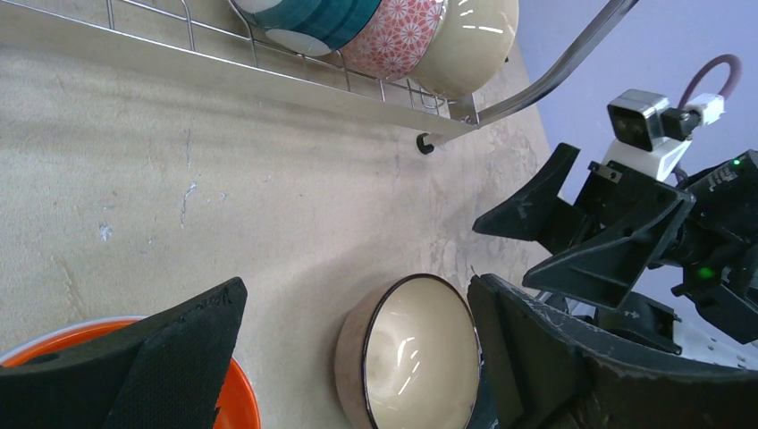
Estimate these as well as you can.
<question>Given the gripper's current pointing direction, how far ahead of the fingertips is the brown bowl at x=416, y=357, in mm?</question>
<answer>Estimated 55 mm.</answer>
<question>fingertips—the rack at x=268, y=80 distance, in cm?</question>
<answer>14.8 cm, roughly.</answer>
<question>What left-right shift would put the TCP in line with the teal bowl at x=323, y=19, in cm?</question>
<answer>2.7 cm left.</answer>
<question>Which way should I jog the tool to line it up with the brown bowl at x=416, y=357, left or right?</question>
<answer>Pretty sure it's right.</answer>
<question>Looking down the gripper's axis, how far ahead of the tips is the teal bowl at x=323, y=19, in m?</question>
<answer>0.145 m along the approach axis.</answer>
